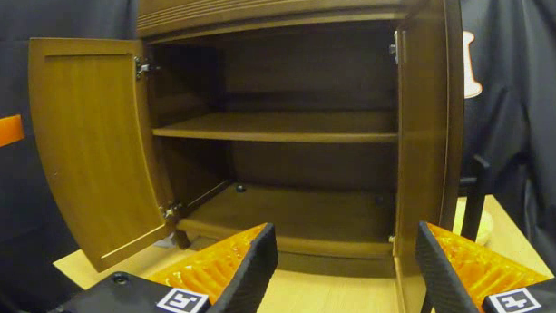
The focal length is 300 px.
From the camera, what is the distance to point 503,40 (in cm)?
79.1

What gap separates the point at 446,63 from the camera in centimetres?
13.9

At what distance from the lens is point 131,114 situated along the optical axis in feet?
1.86

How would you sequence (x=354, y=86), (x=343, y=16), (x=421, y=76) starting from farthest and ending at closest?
1. (x=354, y=86)
2. (x=343, y=16)
3. (x=421, y=76)

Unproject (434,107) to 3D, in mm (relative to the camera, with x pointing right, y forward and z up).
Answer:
(110, 182, 37)

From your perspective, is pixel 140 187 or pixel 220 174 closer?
pixel 140 187

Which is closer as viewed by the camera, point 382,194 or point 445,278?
point 445,278

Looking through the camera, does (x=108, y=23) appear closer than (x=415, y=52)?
No

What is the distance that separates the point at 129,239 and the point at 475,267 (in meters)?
0.68

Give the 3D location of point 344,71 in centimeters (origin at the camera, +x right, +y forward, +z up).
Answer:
(17.3, 72.8, 25.7)

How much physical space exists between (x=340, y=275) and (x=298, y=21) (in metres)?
0.59

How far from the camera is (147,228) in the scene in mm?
639

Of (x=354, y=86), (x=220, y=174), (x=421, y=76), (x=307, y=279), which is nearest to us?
(x=421, y=76)

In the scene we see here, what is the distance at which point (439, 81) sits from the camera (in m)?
0.16

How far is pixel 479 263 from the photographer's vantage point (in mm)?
90

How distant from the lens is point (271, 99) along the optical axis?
2.716ft

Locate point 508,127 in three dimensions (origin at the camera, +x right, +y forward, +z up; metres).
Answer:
(0.872, 0.855, 0.090)

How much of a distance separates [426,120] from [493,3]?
3.681 feet

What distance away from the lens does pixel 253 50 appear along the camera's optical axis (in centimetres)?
79.9

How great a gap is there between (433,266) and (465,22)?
116.9 centimetres

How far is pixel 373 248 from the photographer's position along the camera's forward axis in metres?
0.58

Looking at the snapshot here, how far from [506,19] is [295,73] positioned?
2.985ft

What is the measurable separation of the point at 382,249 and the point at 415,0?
1.789ft
